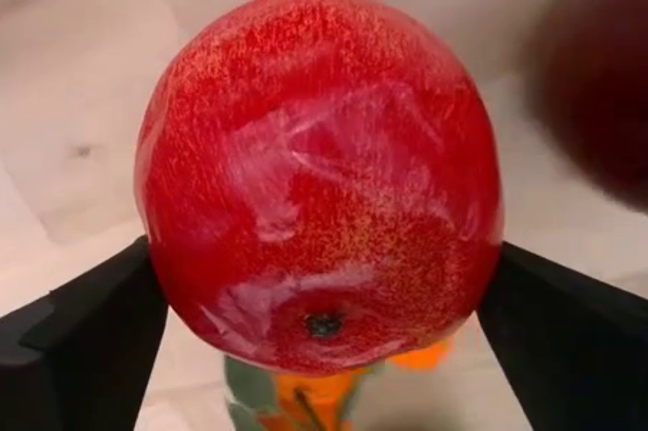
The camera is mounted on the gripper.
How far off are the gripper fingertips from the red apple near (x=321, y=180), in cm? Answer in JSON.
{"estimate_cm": 4.3}

